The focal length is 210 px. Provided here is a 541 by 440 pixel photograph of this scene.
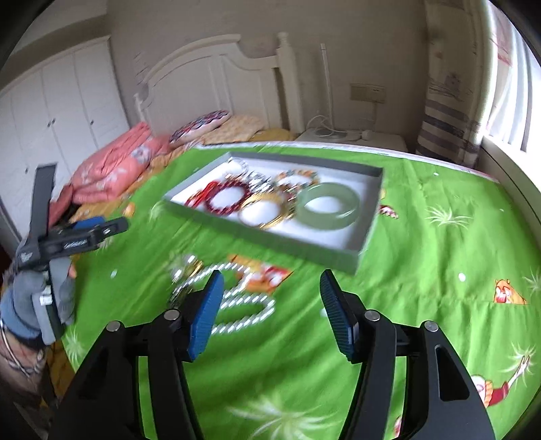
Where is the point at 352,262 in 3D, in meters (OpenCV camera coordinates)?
(0.067, 0.032, 0.164)

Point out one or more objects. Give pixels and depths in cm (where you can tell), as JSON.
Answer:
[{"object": "gold bangle", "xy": [267, 213]}, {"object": "pearl necklace", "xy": [243, 305]}, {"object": "grey tray", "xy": [367, 237], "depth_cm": 16.6}, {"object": "green blanket", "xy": [440, 257], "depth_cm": 16.3}, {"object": "green bangle", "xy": [328, 206]}]

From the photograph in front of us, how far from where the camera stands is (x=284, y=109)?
1004mm

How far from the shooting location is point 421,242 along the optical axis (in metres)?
0.183

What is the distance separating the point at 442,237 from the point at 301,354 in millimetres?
199

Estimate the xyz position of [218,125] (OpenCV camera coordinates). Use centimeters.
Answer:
(-28.1, -51.8, 98.3)

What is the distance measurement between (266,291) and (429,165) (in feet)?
1.242

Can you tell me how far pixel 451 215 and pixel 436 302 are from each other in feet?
0.480

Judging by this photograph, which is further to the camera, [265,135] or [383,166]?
[265,135]

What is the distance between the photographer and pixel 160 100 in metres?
1.291

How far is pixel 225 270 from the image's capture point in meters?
0.206

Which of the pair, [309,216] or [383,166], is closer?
[309,216]

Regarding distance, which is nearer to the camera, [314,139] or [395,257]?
[395,257]

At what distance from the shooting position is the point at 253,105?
3.464ft

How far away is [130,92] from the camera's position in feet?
4.641

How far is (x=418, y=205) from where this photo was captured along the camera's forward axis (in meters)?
0.229

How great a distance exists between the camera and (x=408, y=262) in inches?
6.67

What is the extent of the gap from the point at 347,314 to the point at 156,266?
22.9cm
